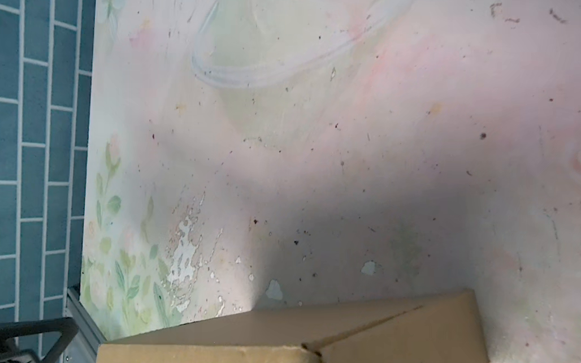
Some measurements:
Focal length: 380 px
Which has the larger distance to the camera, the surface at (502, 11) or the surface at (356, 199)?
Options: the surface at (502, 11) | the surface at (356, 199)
the surface at (356, 199)
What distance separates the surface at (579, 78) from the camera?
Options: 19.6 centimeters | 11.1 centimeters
19.6 centimeters
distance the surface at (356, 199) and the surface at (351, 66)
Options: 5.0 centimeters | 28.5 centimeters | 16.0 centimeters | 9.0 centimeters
9.0 centimeters
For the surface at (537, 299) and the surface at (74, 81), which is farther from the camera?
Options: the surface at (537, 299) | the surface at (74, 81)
the surface at (74, 81)
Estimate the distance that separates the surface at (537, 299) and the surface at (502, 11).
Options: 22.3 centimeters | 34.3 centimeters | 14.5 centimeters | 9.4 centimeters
14.5 centimeters
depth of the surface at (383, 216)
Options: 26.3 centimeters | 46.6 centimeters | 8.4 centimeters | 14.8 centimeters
26.3 centimeters
